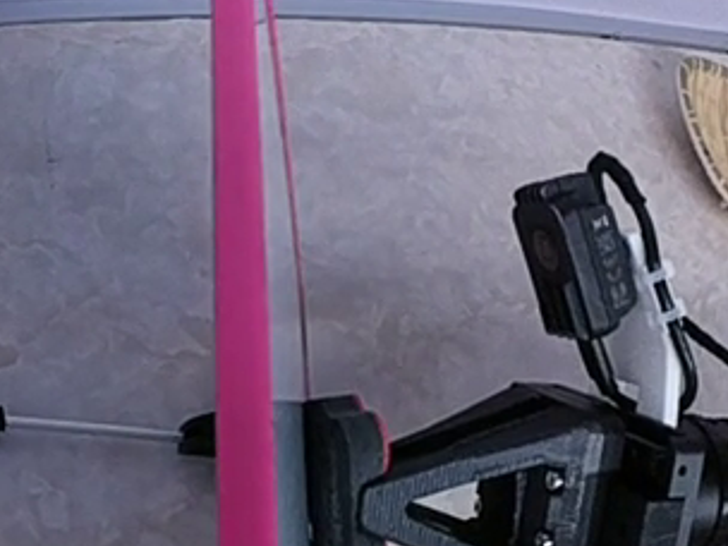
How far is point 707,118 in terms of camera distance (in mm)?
667

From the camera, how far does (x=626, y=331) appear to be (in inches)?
11.13

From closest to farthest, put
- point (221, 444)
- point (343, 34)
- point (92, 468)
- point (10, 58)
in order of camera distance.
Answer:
point (221, 444)
point (92, 468)
point (10, 58)
point (343, 34)

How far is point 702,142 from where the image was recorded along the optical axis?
24.34 inches

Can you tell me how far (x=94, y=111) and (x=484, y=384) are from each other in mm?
255

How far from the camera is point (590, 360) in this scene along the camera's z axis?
11.34 inches

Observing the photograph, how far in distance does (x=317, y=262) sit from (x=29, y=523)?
0.653ft

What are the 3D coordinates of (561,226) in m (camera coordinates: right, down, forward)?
(0.065, -0.016, 0.274)

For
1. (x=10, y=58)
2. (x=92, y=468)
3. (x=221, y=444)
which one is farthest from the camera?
(x=10, y=58)

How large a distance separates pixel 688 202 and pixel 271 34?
33.9cm

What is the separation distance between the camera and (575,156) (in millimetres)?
583

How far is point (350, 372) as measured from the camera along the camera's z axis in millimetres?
422

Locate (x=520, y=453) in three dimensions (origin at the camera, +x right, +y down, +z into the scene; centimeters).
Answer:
(5.0, 5.6, 25.8)

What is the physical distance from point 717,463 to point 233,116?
0.815 ft

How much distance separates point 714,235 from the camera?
0.620 m

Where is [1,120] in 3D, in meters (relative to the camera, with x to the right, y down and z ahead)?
(-0.183, -0.080, 0.400)

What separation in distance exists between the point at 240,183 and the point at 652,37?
72.5 centimetres

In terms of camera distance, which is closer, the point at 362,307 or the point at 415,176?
the point at 362,307

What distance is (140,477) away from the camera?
1.150 feet

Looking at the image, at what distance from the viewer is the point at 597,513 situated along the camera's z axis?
260 mm

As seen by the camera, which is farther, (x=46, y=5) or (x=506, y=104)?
(x=506, y=104)

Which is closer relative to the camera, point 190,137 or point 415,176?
point 190,137
